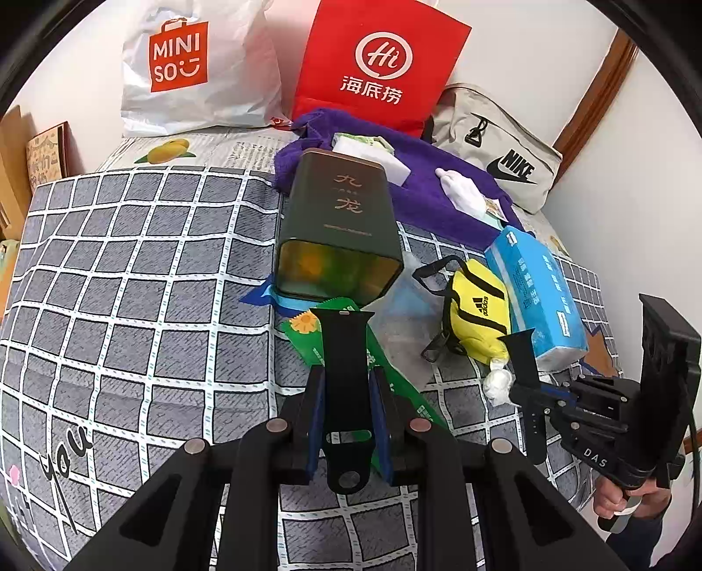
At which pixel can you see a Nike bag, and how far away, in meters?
(500,149), 0.382 meters

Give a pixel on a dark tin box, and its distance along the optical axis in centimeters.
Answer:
(338, 229), 16.0 centimeters

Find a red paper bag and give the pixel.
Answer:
(377, 66)

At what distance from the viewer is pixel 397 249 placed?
16.8 cm

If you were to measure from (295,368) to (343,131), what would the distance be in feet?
1.221

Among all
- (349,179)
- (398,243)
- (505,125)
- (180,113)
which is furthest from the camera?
(505,125)

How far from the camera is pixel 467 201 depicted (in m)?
0.322

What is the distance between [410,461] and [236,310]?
0.488 feet

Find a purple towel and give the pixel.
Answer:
(421, 193)

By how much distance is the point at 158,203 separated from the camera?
19.4cm

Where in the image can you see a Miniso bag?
(193,66)

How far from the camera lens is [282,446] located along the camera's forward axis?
7.3 cm

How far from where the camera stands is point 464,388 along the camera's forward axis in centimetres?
19.6

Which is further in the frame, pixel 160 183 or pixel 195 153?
pixel 195 153

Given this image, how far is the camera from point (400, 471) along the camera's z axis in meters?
0.065

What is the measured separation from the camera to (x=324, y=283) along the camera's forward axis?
186 mm

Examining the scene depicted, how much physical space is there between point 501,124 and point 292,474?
577mm

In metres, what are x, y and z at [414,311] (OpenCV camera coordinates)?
(0.057, 0.005, 0.221)

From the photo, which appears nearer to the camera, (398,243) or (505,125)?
(398,243)

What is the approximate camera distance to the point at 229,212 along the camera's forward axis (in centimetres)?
21.0

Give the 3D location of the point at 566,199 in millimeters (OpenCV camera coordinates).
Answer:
(651, -313, 553)

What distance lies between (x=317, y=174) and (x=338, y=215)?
0.050m
